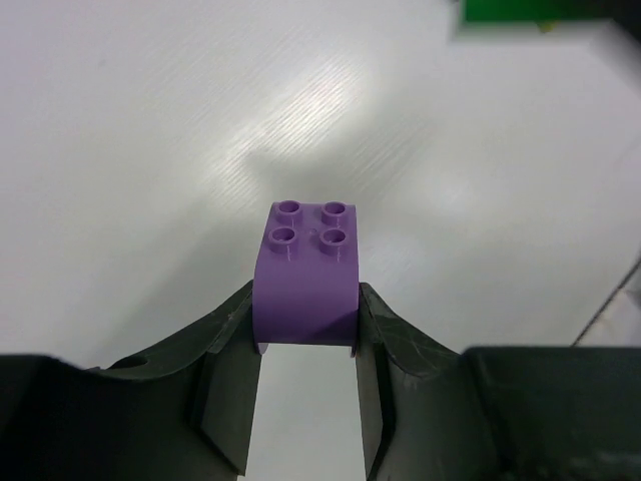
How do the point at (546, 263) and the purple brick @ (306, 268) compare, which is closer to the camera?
the purple brick @ (306, 268)
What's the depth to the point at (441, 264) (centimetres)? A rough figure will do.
38 centimetres
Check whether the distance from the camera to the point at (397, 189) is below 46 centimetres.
yes
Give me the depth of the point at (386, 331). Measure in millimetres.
94 millimetres
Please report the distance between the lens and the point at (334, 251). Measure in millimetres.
129 millimetres
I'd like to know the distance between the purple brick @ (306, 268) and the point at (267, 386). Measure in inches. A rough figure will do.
10 inches
